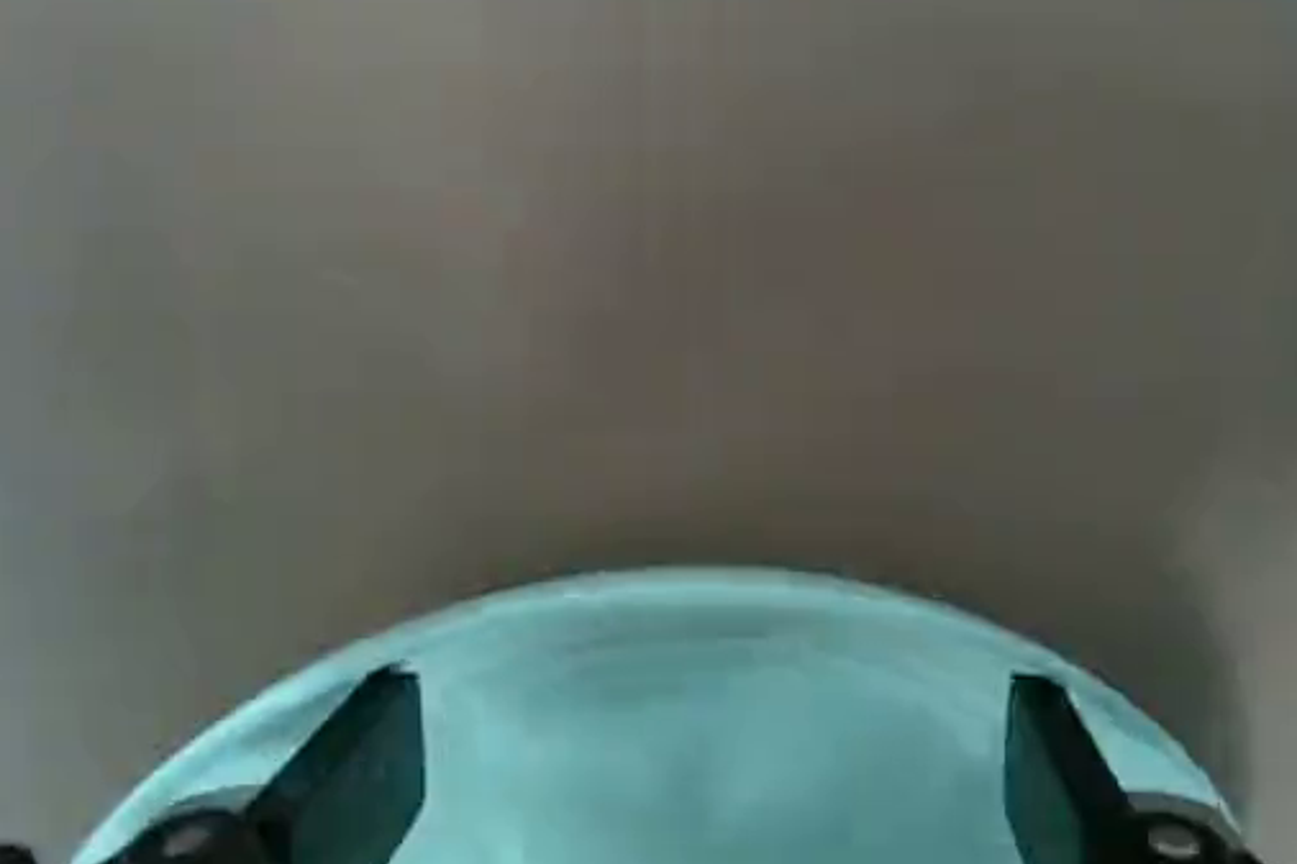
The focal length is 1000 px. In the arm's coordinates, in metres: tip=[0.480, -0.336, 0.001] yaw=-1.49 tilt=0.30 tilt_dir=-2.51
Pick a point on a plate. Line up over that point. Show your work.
Plate: at (718, 721)
Spot straight below the gripper: (720, 687)
Offset right in the image ≈ 0.000 m
Offset up in the image ≈ -0.005 m
Image right, in the arm's axes = (cos(yaw), sin(yaw)) = (cos(-1.49), sin(-1.49)) = (0.081, -0.997)
Image up, in the arm's axes = (-sin(yaw), cos(yaw)) = (0.997, 0.081)
Move = offset right × image right + offset up × image up = 0.000 × (0.081, -0.997) + (-0.005) × (0.997, 0.081) = (-0.005, 0.000) m
Goal = tip + move = (0.480, -0.336) + (-0.005, 0.000) = (0.475, -0.336) m
Length of the move = √((-0.005)² + 0.000²) = 0.005 m
Lined up before moving (within 0.02 m)? 0.005 < 0.02, so yes
